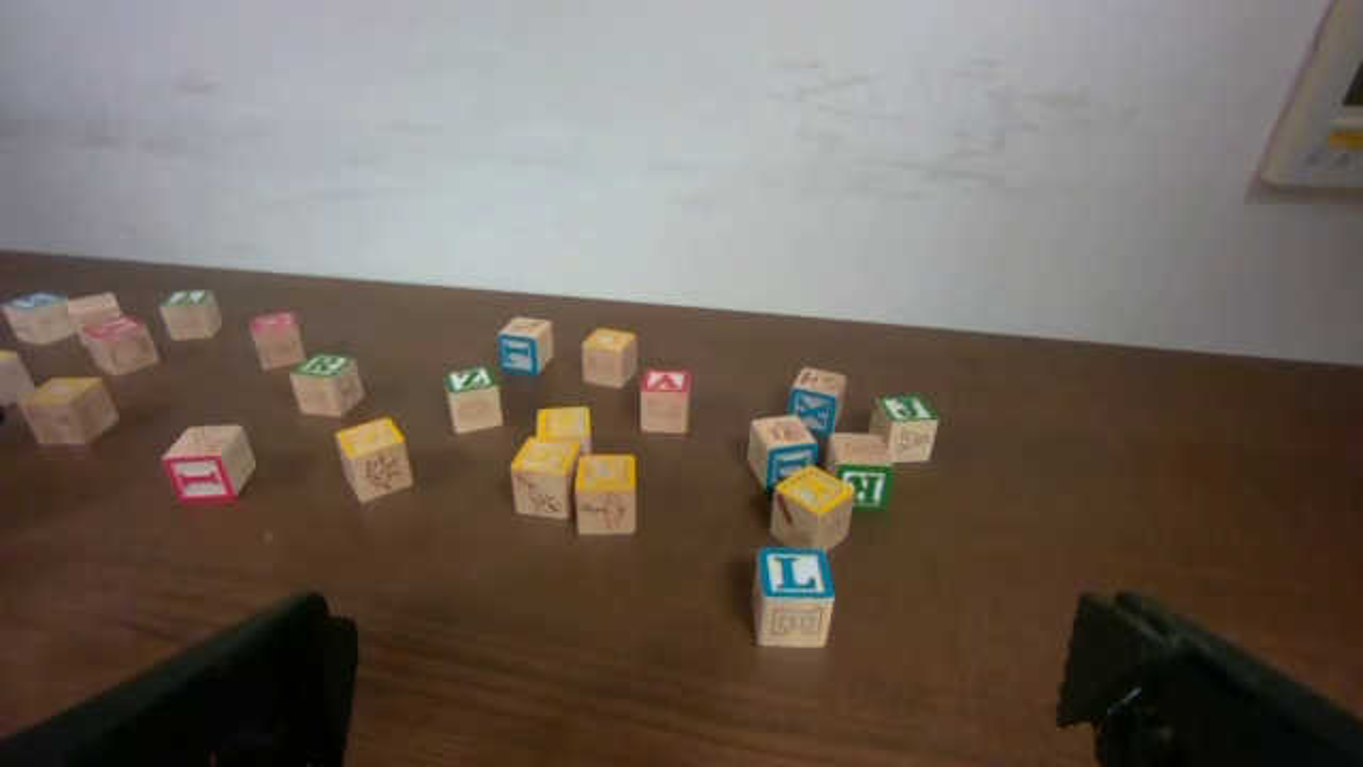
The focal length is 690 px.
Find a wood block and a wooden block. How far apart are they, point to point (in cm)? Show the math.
Wood block: pixel (69, 405), depth ≈ 41.5 cm
Wooden block: pixel (375, 465), depth ≈ 38.0 cm
Gap across the image ≈ 20.5 cm
Depth gap = 41.5 - 38.0 = 3.5 cm
Straight-line distance = √(gap across the image² + depth gap²) = √(20.5² + 3.5²) = 20.8 cm
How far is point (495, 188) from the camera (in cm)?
61.2
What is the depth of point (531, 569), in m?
0.34
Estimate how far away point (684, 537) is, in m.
0.37
